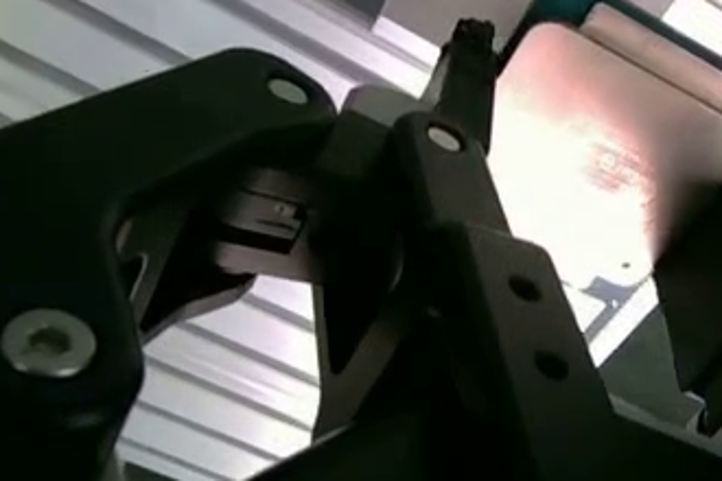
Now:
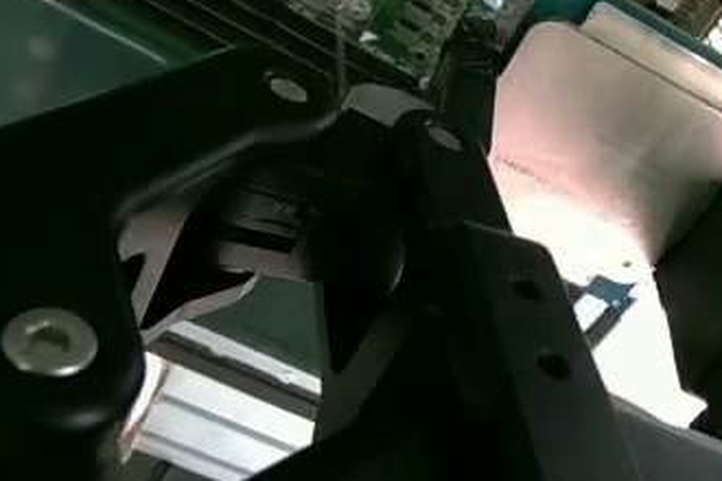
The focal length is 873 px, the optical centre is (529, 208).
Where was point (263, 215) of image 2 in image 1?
on the gripper
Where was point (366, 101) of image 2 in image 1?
on the gripper
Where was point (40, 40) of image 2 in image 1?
out of view
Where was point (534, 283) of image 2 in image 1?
on the gripper
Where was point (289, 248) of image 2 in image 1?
on the gripper
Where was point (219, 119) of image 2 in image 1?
on the gripper
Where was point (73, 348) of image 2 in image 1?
on the gripper
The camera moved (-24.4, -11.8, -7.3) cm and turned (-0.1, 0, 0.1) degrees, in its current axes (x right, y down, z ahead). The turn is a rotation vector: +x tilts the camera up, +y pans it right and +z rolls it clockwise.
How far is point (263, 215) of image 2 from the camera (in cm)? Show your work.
Match in image 1: it moves with the camera, so can't triangulate
Depth ≈ 10.3 cm
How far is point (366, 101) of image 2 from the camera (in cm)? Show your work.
Match in image 1: it moves with the camera, so can't triangulate
Depth ≈ 12.0 cm
